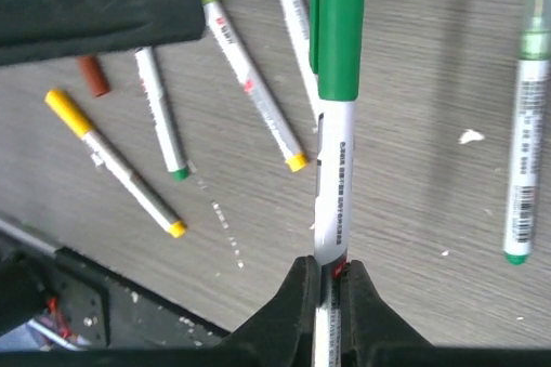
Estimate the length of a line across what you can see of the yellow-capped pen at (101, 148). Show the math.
Actual size ≈ 14.3 cm
Opposite edges: (49, 91), (181, 234)
Apparent size = √((181 - 49)² + (234 - 91)²) = 195 px
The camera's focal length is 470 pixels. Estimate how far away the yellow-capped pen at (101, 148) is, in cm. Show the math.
Depth = focal length × actual size / apparent size = 470 × 14.3 / 195 = 34.5 cm
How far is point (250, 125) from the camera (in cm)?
27.4
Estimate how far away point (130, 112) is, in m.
0.318
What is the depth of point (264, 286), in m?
0.318
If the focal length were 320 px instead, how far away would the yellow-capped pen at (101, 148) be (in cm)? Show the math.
Depth = focal length × actual size / apparent size = 320 × 14.3 / 195 = 23.5 cm
